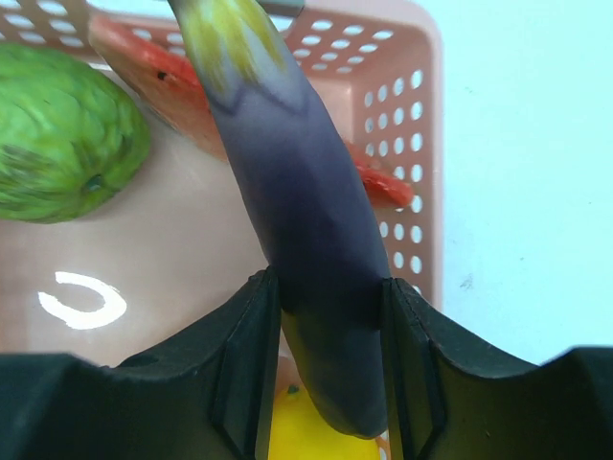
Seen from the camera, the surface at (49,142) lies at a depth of 153 millimetres.
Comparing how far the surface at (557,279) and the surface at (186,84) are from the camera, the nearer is the surface at (186,84).
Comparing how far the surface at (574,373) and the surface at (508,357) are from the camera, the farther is the surface at (508,357).
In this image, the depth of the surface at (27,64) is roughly 155 millimetres.
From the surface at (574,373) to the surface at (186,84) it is 177 millimetres.
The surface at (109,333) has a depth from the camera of 228 millimetres.
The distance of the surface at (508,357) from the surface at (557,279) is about 310 millimetres.
